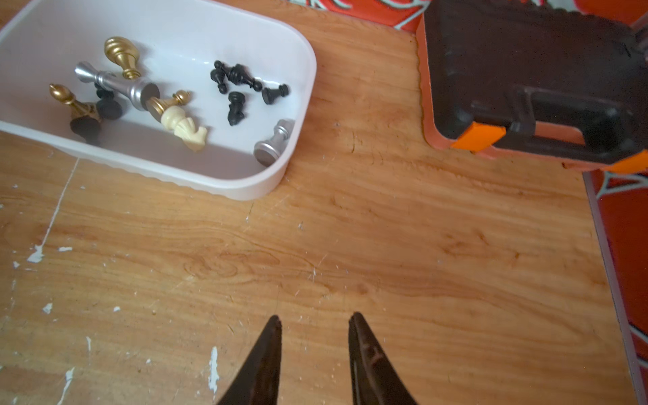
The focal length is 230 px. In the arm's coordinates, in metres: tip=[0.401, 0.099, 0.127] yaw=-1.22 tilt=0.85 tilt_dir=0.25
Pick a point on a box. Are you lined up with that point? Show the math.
Box: at (174, 170)
Where the gripper would land if lowered vertically: (303, 310)
Offset right in the image ≈ -0.096 m
Offset up in the image ≈ 0.087 m
Image right, in the arm's axes = (cos(yaw), sin(yaw)) = (cos(-1.22), sin(-1.22)) = (0.344, -0.939)
Image up, in the arm's axes = (-sin(yaw), cos(yaw)) = (0.939, 0.344)
Move = offset right · image right + offset up · image up = -0.096 · (0.344, -0.939) + 0.087 · (0.939, 0.344) = (0.049, 0.120) m
Target = tip + move = (0.401, 0.099) + (0.049, 0.120) = (0.450, 0.219) m
Distance to move = √(0.049² + 0.120²) = 0.130 m
Lined up (within 0.02 m)? 0.130 ≥ 0.02, so no
